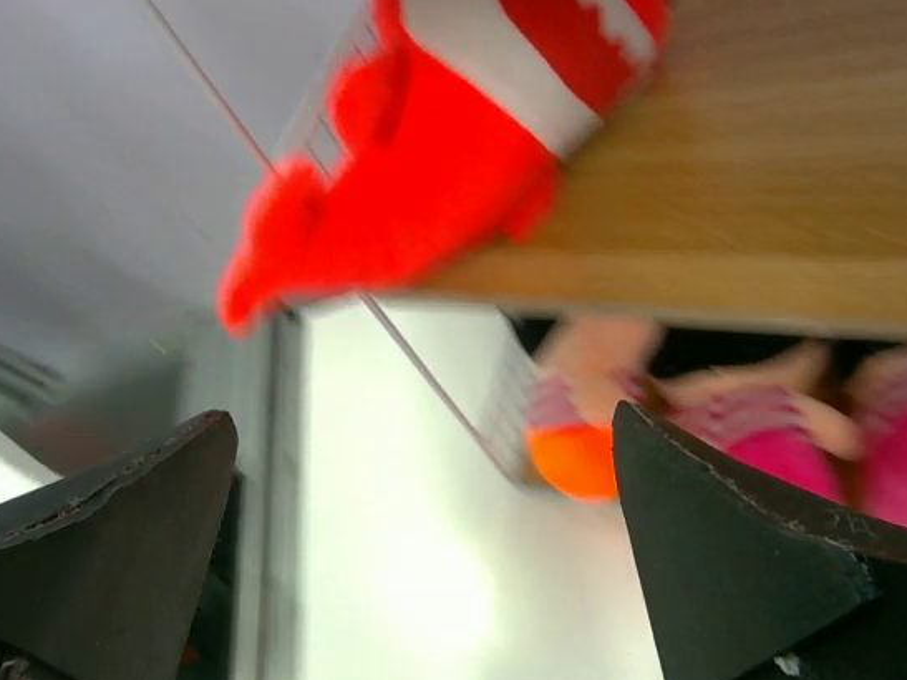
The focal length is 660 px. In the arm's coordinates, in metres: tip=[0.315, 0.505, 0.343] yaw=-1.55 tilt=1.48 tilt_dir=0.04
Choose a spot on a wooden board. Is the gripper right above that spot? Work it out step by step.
Wooden board: pixel (785, 183)
Going straight down, the gripper lands at: (579, 650)
Offset right in the image: about 0.112 m
Offset up in the image: about 0.100 m
Image right, in the arm's axes = (cos(yaw), sin(yaw)) = (cos(-1.55), sin(-1.55)) = (0.021, -1.000)
Image up, in the arm's axes = (-sin(yaw), cos(yaw)) = (1.000, 0.021)
Move = offset right * image right + offset up * image up = 0.112 * (0.021, -1.000) + 0.100 * (1.000, 0.021) = (0.102, -0.110) m
Goal = tip + move = (0.315, 0.505) + (0.102, -0.110) = (0.417, 0.395) m
Distance to move = sqrt(0.102^2 + (-0.110)^2) = 0.150 m
Lined up (within 0.02 m)? 0.150 >= 0.02, so no
